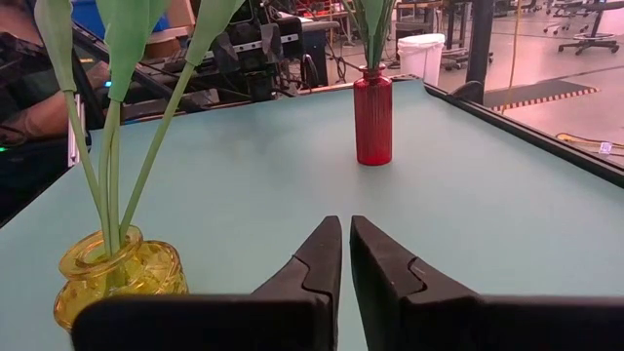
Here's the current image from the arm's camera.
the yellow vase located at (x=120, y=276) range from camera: 0.18 metres
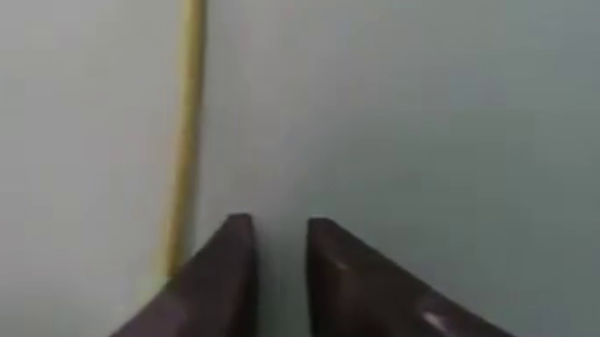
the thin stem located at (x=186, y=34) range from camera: 0.11 metres
